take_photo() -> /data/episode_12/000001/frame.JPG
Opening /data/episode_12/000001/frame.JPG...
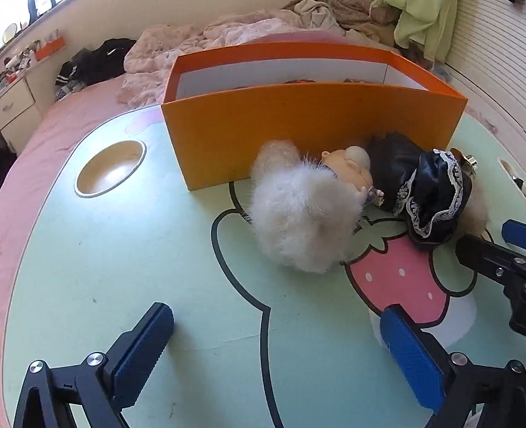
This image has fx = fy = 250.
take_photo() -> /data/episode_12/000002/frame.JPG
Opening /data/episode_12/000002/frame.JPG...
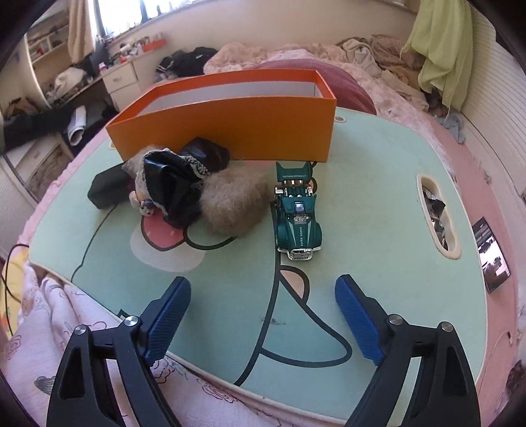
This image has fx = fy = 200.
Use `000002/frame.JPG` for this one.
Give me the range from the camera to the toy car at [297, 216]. Around 5.2 in.
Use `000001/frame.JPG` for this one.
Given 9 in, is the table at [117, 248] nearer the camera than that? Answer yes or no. Yes.
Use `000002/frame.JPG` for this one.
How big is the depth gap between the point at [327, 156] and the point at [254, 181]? Around 1.9 in.
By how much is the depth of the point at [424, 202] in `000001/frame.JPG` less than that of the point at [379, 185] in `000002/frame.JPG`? 2.7 in.
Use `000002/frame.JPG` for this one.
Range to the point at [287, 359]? Around 4.1 in.
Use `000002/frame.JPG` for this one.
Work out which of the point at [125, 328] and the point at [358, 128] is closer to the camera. The point at [125, 328].
